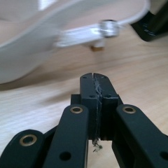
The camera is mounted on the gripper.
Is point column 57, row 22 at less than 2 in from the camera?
No

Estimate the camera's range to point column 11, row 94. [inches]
5.3 in

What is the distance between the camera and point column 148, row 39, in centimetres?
21.7 cm

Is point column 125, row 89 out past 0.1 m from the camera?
Yes

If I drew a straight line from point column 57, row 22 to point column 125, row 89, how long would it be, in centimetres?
10.8 cm

